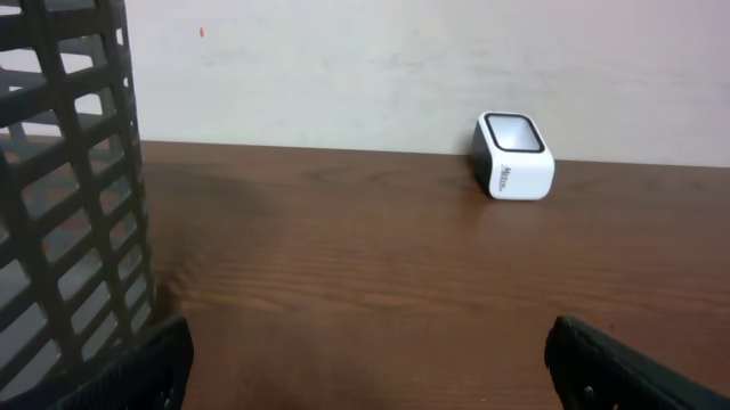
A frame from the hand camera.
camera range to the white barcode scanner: 0.47 m
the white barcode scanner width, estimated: 0.11 m
